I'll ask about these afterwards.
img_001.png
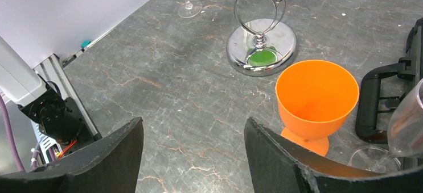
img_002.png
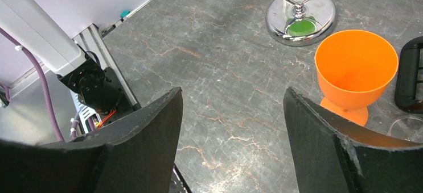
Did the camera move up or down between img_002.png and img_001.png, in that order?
Up
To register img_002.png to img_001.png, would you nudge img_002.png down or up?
Down
